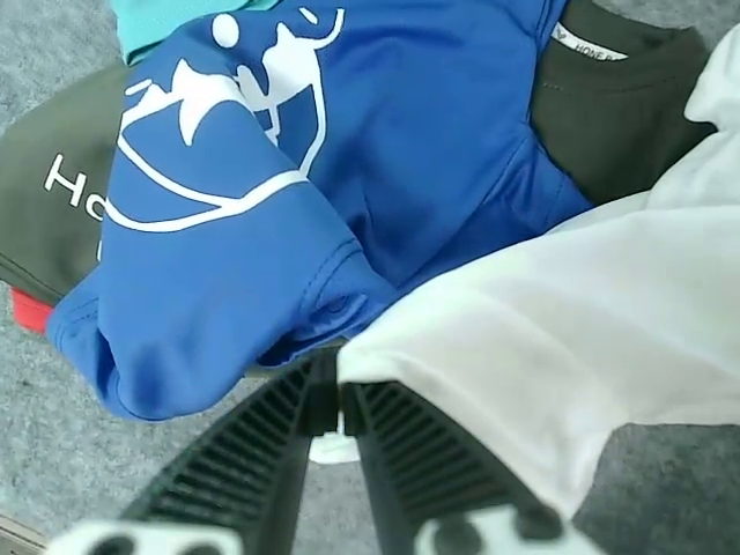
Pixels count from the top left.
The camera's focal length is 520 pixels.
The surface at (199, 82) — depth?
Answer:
18 cm
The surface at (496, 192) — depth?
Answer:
22 cm
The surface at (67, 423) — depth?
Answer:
30 cm
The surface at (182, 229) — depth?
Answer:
17 cm
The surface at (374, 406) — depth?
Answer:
11 cm
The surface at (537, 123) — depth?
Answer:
23 cm
